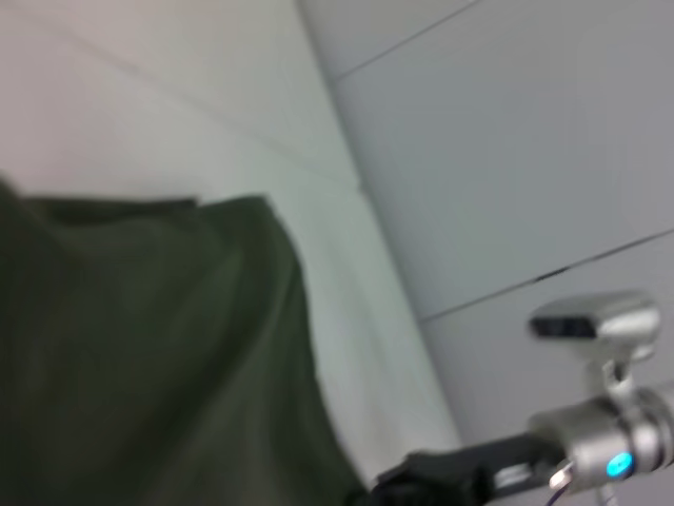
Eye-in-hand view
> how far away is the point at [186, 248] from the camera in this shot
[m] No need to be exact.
0.32 m
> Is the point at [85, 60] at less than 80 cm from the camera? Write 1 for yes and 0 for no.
1
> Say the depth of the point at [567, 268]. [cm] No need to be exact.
79 cm
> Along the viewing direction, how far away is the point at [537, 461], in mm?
430 mm
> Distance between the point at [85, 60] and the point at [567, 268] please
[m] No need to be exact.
0.60 m
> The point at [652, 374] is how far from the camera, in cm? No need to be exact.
75 cm
